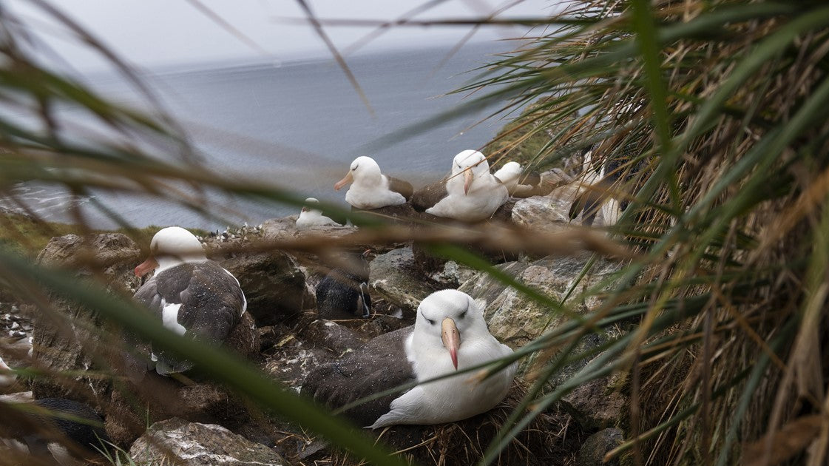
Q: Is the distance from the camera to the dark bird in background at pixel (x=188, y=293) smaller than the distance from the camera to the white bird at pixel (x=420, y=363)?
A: No.
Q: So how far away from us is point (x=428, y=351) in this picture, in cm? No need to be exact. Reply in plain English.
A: The distance between the lens and point (x=428, y=351) is 233 cm.
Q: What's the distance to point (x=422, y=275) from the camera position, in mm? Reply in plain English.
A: From the viewpoint of this photo, point (x=422, y=275) is 3716 mm away.
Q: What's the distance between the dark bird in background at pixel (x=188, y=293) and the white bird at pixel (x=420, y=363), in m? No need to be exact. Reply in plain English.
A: The dark bird in background at pixel (x=188, y=293) and the white bird at pixel (x=420, y=363) sit about 0.94 m from each other.
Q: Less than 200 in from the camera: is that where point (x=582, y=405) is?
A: Yes.
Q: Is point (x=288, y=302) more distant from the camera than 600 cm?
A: No.
